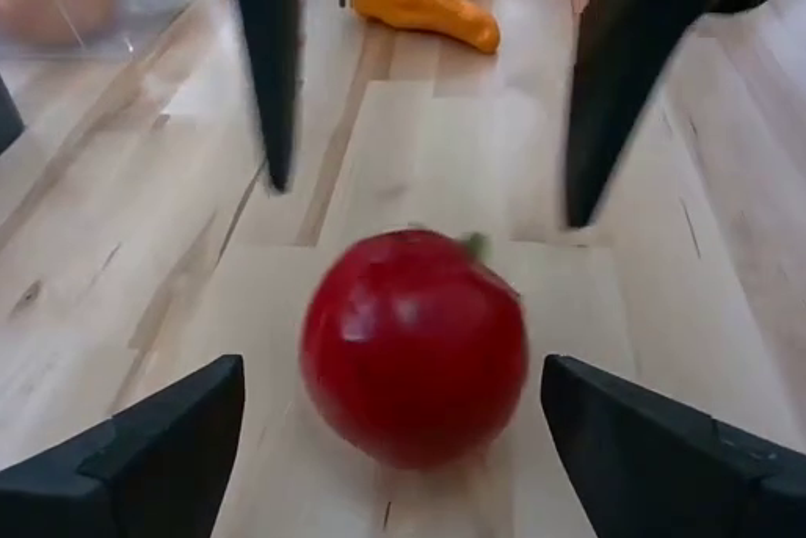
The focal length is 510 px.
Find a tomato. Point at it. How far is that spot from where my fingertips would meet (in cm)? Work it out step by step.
Where the fingertips would meet: at (396, 376), depth: about 11.0 cm
Tomato: at (413, 342), depth: about 12.1 cm
Ahead = object depth - fingertip depth = 12.1 - 11.0 = 1.1 cm
Right of the fingertips: about 0.5 cm
Down from the fingertips: about -0.6 cm
Total distance = sqrt(ahead^2 + right^2 + down^2) = sqrt(1.1^2 + 0.5^2 + (-0.6)^2) = 1.3 cm
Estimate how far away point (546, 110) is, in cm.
29.3
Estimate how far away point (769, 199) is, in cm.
23.0
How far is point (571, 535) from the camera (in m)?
0.149
